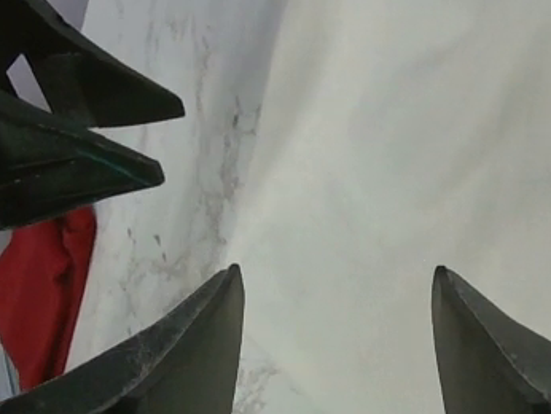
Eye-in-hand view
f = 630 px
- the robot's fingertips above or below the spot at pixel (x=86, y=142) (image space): below
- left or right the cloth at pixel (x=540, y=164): right
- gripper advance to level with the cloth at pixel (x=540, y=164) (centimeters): 8
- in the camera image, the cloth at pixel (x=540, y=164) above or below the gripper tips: above
